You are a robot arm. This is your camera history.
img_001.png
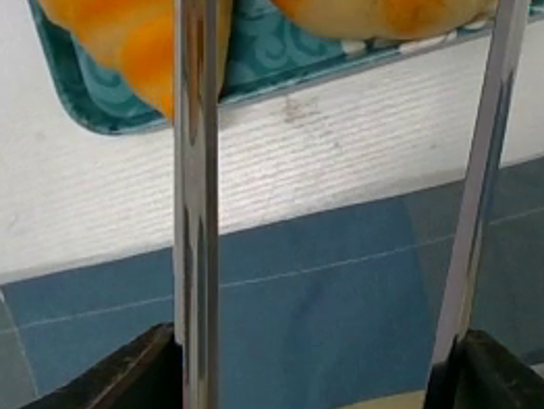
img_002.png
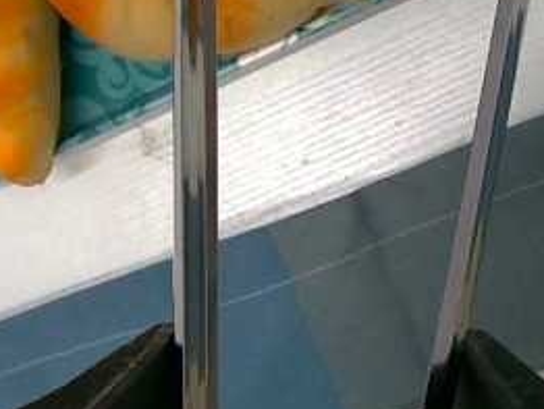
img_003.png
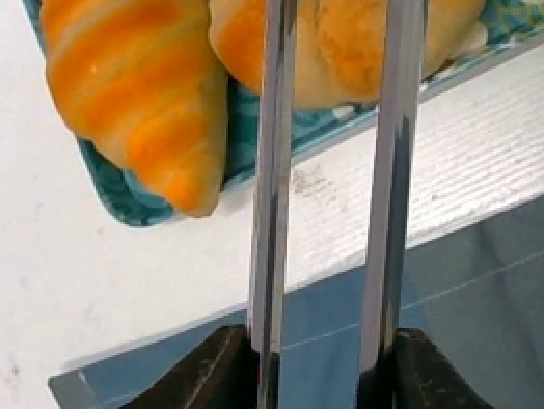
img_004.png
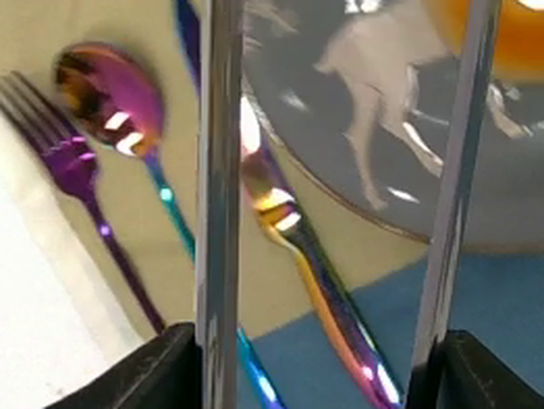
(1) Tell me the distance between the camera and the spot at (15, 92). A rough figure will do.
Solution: roughly 15 inches
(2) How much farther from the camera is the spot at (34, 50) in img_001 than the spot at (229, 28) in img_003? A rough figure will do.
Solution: 2 inches
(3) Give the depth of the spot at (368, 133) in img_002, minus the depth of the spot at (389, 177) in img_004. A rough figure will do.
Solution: -2 inches
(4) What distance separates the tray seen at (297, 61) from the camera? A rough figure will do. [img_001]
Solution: roughly 13 inches
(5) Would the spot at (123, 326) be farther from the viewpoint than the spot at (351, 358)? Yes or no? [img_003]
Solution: yes
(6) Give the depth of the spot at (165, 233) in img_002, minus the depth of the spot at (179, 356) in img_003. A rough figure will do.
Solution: -3 inches
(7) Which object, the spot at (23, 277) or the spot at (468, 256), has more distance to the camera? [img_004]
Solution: the spot at (23, 277)
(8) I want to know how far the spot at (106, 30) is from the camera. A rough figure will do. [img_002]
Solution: roughly 10 inches
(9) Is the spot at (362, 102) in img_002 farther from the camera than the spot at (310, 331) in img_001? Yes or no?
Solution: no
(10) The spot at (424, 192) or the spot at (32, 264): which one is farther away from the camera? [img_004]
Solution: the spot at (32, 264)
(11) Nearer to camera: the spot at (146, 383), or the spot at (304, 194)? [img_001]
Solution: the spot at (146, 383)
